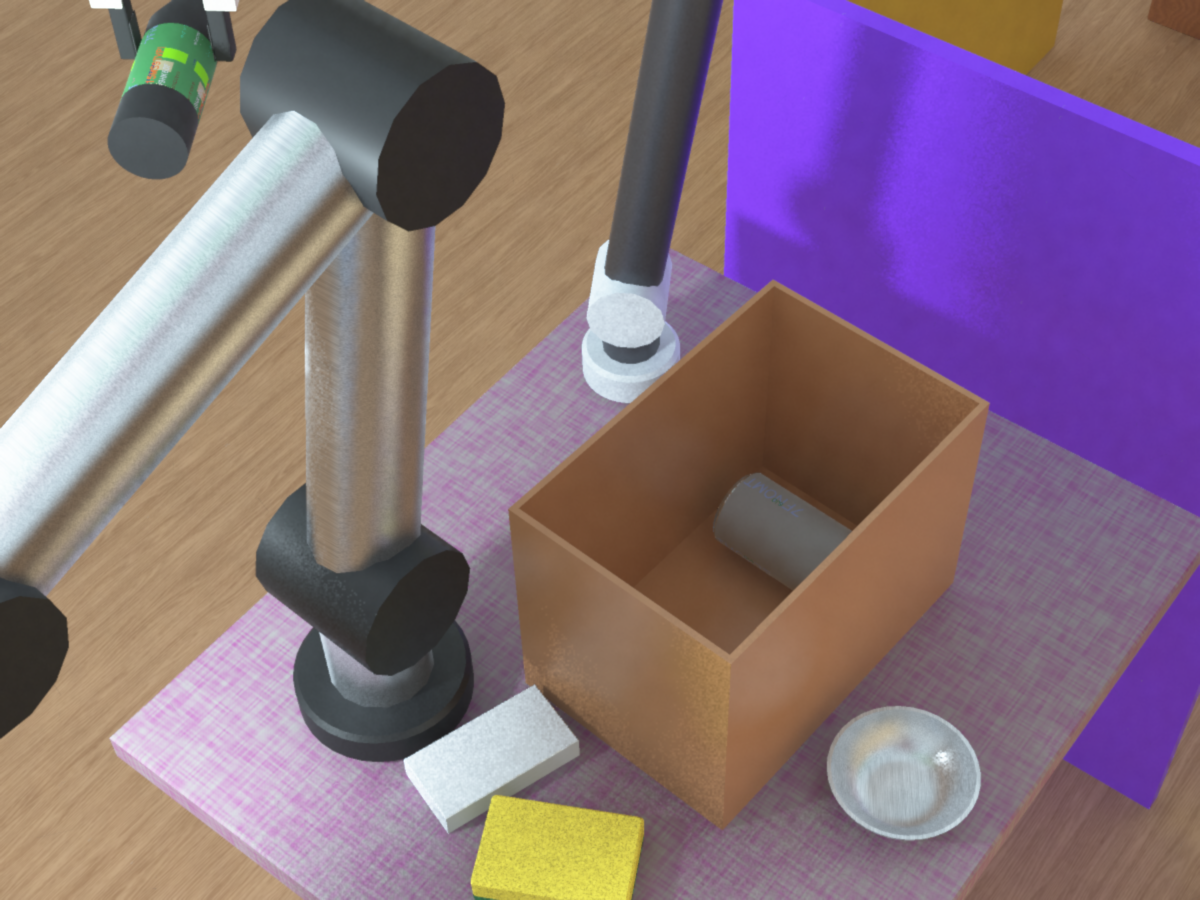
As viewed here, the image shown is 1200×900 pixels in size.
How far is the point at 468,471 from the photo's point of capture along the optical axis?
1594 millimetres

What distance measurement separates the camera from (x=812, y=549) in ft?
4.749

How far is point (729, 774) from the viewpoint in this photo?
51.48 inches

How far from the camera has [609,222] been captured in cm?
277.3

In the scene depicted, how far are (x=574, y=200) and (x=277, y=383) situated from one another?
0.556 meters

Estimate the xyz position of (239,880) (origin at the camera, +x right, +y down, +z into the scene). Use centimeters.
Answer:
(-40.8, 48.7, 207.6)

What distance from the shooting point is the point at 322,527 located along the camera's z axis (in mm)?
1262

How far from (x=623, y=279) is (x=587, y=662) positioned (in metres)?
0.362

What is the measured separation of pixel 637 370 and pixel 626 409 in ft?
0.922

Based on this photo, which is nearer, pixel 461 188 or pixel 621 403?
pixel 461 188

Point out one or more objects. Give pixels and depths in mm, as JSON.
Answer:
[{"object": "bowl", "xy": [903, 773], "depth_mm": 1384}, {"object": "sponge", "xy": [556, 853], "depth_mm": 1323}]

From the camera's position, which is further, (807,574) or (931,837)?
(807,574)

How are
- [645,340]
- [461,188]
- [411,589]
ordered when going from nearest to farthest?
1. [461,188]
2. [411,589]
3. [645,340]

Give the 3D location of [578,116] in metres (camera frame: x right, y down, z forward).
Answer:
(-0.034, -0.534, 2.937)

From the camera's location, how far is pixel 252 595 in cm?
233.5

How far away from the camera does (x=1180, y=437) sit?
1701mm

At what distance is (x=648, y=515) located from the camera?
1.456 meters

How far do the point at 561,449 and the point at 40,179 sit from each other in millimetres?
1576
